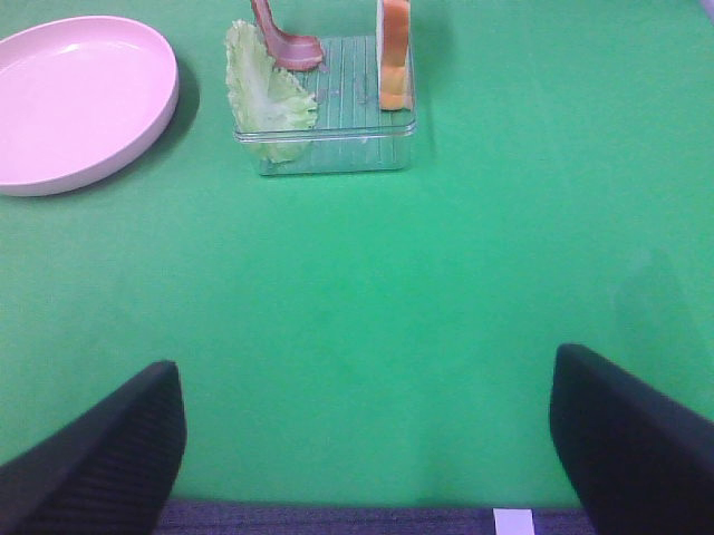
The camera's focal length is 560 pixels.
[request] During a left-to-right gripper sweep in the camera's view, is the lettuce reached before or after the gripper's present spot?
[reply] before
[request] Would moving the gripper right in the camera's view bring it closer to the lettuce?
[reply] no
